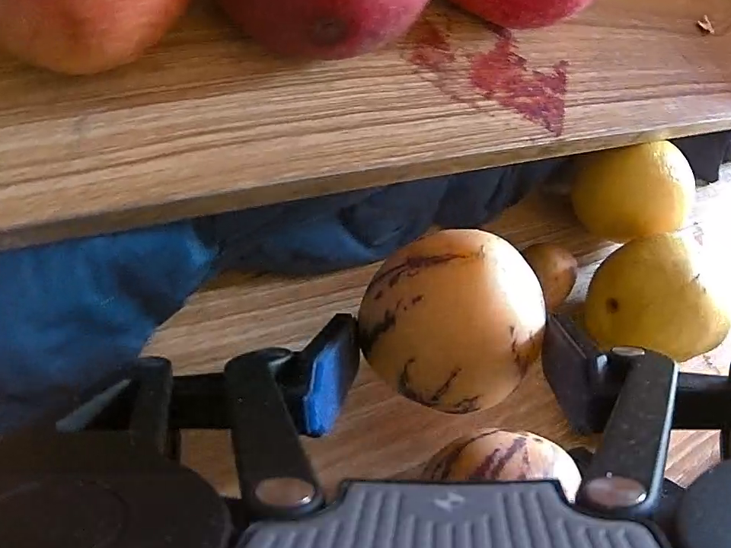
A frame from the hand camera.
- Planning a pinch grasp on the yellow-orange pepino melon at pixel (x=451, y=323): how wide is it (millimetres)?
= 43
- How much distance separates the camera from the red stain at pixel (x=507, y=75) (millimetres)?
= 194
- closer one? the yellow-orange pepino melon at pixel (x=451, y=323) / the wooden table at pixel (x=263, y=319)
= yellow-orange pepino melon
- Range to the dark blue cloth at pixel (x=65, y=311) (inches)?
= 4.9
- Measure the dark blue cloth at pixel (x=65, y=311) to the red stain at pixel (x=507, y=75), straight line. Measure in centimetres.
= 15.9
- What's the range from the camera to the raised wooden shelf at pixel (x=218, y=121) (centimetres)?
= 13.8
